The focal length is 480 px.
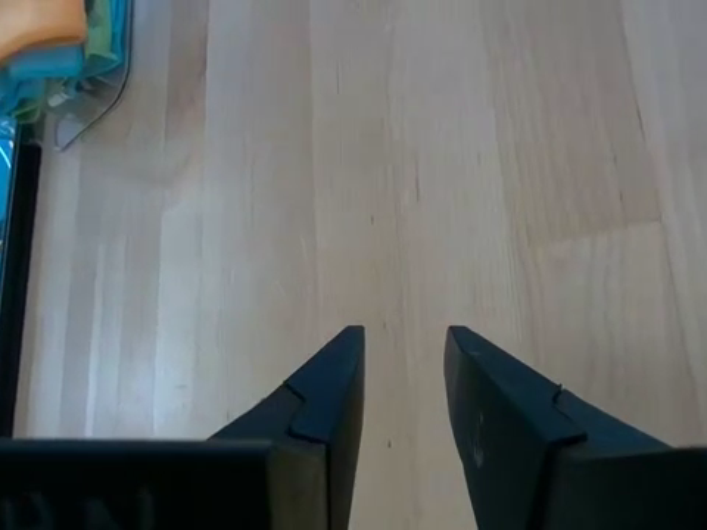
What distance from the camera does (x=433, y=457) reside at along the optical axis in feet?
0.568

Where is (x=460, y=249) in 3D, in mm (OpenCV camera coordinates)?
(40, -6, 179)

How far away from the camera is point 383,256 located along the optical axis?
0.661ft

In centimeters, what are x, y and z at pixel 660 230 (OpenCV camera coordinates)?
(9.1, -1.0, 13.9)

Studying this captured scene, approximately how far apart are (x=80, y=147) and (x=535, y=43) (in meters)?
0.403

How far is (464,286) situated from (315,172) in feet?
0.326

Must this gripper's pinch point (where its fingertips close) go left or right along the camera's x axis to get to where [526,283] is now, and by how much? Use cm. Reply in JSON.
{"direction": "right", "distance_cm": 4.7}

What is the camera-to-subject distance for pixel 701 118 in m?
0.137

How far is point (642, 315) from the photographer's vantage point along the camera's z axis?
13.9 centimetres

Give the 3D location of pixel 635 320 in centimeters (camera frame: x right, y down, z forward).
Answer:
(8.4, 1.6, 13.9)

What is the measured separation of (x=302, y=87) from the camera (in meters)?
0.251

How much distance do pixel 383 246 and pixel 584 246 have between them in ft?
0.261

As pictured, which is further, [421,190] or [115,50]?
[115,50]

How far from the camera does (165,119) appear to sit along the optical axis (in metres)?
0.340

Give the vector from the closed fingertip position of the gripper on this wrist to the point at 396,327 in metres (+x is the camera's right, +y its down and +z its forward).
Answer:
(0.005, 0.005, 0.083)

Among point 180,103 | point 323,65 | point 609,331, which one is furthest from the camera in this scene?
point 180,103

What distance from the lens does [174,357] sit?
288 millimetres

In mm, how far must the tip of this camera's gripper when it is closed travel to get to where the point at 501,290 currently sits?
71

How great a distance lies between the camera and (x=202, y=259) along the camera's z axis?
0.285 metres

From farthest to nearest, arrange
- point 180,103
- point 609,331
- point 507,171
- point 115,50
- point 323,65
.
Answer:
point 115,50 > point 180,103 > point 323,65 > point 507,171 > point 609,331

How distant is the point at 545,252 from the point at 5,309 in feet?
1.626

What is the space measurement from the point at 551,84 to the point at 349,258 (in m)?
0.105

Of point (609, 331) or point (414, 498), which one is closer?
point (609, 331)

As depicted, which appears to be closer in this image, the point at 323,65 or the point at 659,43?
the point at 659,43

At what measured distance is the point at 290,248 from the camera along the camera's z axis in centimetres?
23.8

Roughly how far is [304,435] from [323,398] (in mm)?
11

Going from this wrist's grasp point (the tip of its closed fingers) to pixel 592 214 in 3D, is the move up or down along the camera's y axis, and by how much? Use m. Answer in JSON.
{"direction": "up", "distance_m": 0.037}
